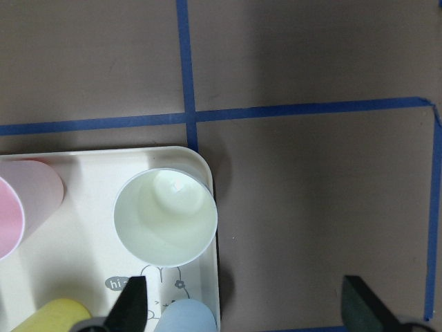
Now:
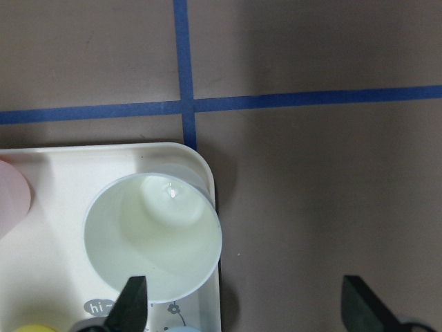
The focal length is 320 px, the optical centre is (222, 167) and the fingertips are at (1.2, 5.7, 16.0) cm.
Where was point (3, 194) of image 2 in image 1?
[44, 189]
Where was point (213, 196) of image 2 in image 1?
[212, 189]
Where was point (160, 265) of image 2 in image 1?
[169, 242]
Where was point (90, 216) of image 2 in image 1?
[115, 202]
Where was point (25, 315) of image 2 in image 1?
[57, 290]
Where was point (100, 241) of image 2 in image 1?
[123, 222]
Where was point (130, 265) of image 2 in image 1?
[146, 242]
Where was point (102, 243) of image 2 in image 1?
[124, 224]
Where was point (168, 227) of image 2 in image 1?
[175, 214]
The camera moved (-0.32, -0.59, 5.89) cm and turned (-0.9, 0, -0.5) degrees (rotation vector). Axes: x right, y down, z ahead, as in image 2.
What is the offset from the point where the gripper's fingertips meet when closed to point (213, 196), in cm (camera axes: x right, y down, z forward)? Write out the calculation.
Match in image 1: (212, 189)
Lens distortion: small
Without the rotation = (212, 189) rotated by (0.9, 0, 0.5) degrees = (212, 184)
Parallax in y = 184 - 196 = -12 px
Pixels from centre = 184 - 167 = 17 px
Depth = (focal length * move down - pixels from centre * move ahead) / parallax = (320 * (-0.59) - 17 * 5.89) / (-12) = (-188.8 - 100.13) / (-12) = -288.93 / (-12) = 24.1 cm
Right of the camera = (x - centre x) * depth / focal length = (213 - 222) * 24.1 / 320 = -0.7 cm
Down from the camera = (y - centre y) * depth / focal length = (196 - 167) * 24.1 / 320 = 2.2 cm
From the fingertips = (right, down, depth) - fingertips = (-0.7, 2.2, 24.1) - (1.2, 5.7, 16.0) = (-1.9, -3.5, 8.1) cm
Would closing now pinch that exact spot? no
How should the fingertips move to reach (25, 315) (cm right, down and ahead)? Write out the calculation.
Match in image 1: (57, 290)
Lens distortion: small
Without the rotation = (57, 290) rotated by (0.9, 0, 0.5) degrees = (57, 283)
Parallax in x = 57 - 25 = 32 px
Pixels from centre = 57 - 222 = -165 px
Depth = (focal length * move right - pixels from centre * move ahead) / parallax = (320 * (-0.32) - (-165) * 5.89) / 32 = (-102.4 - (-971.85)) / 32 = 869.45 / 32 = 27.2 cm
Right of the camera = (x - centre x) * depth / focal length = (25 - 222) * 27.2 / 320 = -16.7 cm
Down from the camera = (y - centre y) * depth / focal length = (315 - 167) * 27.2 / 320 = 12.6 cm
From the fingertips = (right, down, depth) - fingertips = (-16.7, 12.6, 27.2) - (1.2, 5.7, 16.0) = (-17.9, 6.9, 11.2) cm
Would closing now pinch that exact spot? no
